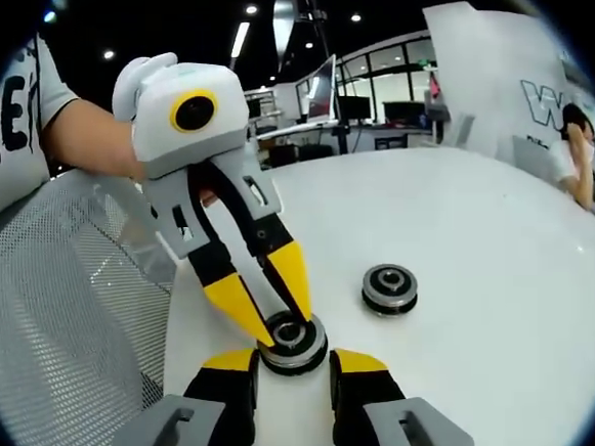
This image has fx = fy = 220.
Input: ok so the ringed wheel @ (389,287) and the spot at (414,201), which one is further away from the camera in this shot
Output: the spot at (414,201)
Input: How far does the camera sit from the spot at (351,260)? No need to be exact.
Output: 201 mm
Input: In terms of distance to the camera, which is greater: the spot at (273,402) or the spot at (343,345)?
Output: the spot at (343,345)
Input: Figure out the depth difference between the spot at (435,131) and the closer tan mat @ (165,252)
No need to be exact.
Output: I can't spot any tan mat.
